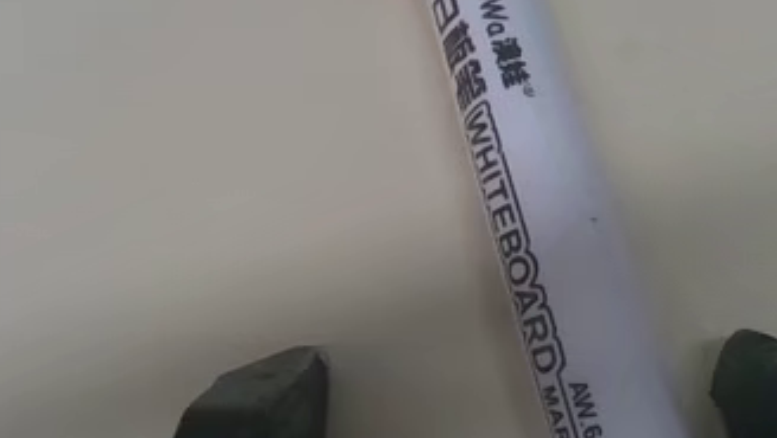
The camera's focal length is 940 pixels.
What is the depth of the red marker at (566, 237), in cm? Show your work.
Real size ≈ 1.4 cm
Opposite edges: (497, 259), (619, 221)
Apparent size = √((619 - 497)² + (259 - 221)²) = 128 px
Distance = focal length · real size / apparent size = 940 · 1.4 / 128 = 10.3 cm
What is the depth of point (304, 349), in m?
0.108
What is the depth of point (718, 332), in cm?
11.1
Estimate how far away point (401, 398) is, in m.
0.107
